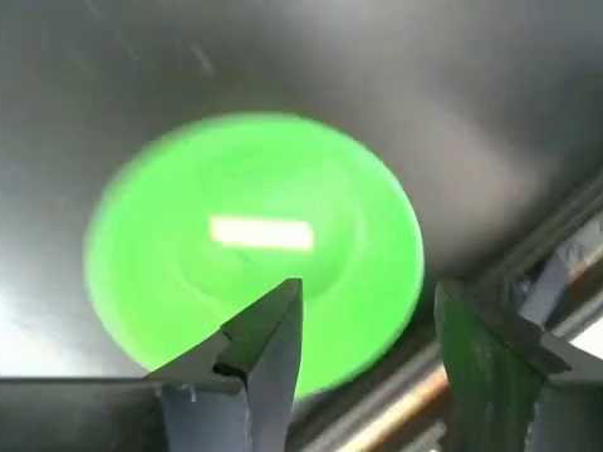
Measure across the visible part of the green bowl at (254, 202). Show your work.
Actual size ~ 16.0 cm
Opposite edges: (93, 220), (421, 278)
Apparent size = sqrt((421 - 93)**2 + (278 - 220)**2) = 333 px
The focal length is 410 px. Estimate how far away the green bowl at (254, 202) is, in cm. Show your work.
Depth = focal length * actual size / apparent size = 410 * 16.0 / 333 = 19.7 cm
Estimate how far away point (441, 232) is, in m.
0.22
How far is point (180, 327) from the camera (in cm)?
20.3
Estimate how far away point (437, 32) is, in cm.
17.7
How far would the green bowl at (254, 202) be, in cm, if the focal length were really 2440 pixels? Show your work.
Depth = focal length * actual size / apparent size = 2440 * 16.0 / 333 = 117.2 cm
